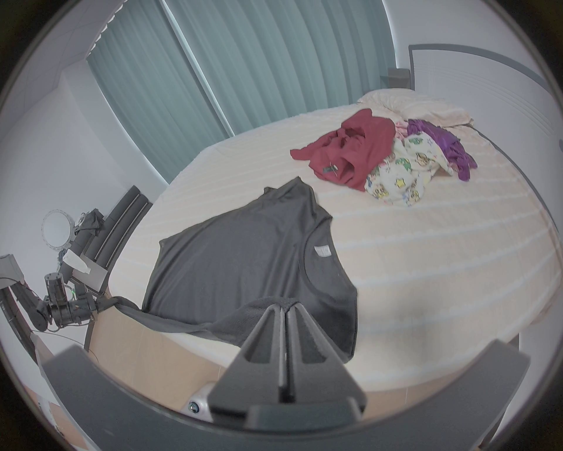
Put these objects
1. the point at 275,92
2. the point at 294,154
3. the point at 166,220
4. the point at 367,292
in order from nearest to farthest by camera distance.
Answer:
the point at 367,292
the point at 294,154
the point at 166,220
the point at 275,92

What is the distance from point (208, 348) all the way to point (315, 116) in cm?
125.9

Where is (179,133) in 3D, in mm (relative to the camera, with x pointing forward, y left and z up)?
(1583, 1353, 1218)

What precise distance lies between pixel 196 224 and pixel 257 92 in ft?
4.827

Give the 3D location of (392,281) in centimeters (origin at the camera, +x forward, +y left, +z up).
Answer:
(21.4, -18.9, -9.4)

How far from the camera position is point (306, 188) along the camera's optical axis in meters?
0.381

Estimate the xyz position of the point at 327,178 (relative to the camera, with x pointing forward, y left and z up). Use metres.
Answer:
(0.395, -0.125, 0.128)

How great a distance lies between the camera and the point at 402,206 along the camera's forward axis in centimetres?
28.6

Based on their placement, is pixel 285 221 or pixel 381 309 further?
pixel 285 221

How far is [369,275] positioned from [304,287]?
4.67 inches

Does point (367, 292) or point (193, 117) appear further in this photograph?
point (193, 117)

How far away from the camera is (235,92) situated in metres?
1.191

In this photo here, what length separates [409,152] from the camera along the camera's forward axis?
0.997 ft

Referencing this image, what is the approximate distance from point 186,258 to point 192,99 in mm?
1883

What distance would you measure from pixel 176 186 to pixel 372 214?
1155mm

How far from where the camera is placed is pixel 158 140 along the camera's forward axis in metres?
1.642

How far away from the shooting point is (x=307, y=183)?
0.446 metres

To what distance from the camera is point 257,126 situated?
1.461m

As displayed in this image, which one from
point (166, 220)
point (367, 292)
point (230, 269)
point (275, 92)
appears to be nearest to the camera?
point (367, 292)

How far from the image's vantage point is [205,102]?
1288 mm

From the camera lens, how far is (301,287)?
0.862 feet

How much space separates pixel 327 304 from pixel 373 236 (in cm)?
16.0

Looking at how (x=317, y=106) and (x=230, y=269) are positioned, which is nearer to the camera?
(x=230, y=269)
